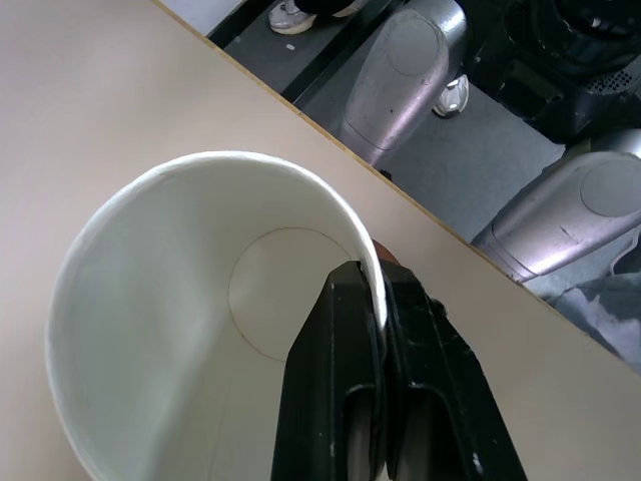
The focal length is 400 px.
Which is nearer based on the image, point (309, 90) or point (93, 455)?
point (93, 455)

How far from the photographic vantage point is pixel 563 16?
290 millimetres

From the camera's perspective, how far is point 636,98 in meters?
0.32

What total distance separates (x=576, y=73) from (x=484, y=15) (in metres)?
0.10

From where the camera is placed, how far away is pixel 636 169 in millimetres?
316

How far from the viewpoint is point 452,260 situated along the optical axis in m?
0.24

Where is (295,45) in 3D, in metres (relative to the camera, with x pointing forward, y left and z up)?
(0.987, 0.062, 0.499)

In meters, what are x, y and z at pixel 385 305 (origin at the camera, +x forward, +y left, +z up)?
(0.070, -0.011, -0.011)

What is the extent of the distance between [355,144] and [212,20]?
0.71 m

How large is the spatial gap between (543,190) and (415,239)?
213 millimetres

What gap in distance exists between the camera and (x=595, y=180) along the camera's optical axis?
1.100ft

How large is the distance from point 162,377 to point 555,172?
1.259 feet

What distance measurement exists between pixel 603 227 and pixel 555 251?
2.00 inches

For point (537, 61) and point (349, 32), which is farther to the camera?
point (349, 32)

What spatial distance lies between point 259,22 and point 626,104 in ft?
3.02

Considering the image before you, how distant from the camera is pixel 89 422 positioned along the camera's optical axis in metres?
0.07

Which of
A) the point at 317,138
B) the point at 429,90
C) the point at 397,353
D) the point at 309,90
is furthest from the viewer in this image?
the point at 309,90

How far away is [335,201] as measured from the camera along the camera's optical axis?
0.08 metres

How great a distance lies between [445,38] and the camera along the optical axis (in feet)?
1.16

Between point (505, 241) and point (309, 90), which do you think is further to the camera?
point (309, 90)

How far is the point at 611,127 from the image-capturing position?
0.34m

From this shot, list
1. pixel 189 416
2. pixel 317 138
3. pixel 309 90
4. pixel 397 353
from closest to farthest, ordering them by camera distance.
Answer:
pixel 397 353 < pixel 189 416 < pixel 317 138 < pixel 309 90

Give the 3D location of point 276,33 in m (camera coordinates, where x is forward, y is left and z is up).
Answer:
(0.998, 0.112, 0.537)
